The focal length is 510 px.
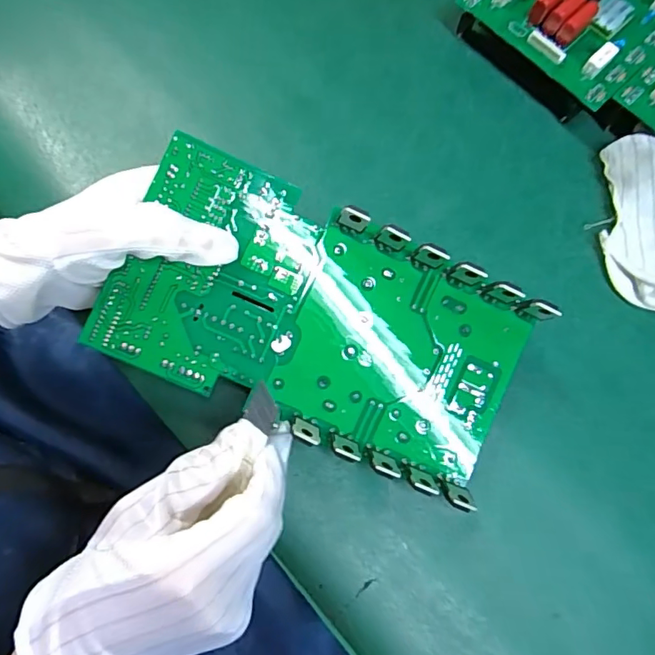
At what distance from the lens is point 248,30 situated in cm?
39.4

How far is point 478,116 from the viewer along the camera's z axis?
380 millimetres

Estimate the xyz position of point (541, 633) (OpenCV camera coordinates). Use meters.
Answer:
(0.120, 0.172, 0.298)

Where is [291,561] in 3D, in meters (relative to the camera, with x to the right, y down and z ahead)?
(-0.021, 0.134, 0.299)

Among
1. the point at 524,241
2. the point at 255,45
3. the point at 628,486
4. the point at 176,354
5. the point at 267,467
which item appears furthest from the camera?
the point at 255,45

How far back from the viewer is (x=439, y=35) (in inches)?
15.36

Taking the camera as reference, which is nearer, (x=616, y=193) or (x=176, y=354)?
(x=176, y=354)

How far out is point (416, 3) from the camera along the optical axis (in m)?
0.40

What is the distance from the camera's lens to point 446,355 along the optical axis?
11.86 inches

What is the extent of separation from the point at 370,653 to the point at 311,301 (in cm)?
19.8

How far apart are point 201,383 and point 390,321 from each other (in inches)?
4.43

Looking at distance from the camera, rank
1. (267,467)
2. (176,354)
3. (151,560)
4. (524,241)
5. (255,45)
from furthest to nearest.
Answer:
1. (255,45)
2. (524,241)
3. (176,354)
4. (267,467)
5. (151,560)

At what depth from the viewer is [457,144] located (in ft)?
1.22

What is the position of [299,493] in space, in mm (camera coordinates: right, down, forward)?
(-17, 98, 308)

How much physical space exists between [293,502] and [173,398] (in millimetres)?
96

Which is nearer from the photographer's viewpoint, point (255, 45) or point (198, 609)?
point (198, 609)

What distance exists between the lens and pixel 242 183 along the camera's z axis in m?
0.28

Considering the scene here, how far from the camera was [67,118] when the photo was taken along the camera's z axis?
0.36 metres

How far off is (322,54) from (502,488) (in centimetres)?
33.5

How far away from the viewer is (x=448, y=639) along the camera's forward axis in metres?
0.29

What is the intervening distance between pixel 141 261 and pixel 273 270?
2.79 inches

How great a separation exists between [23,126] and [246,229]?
206 mm

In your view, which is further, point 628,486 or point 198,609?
point 628,486
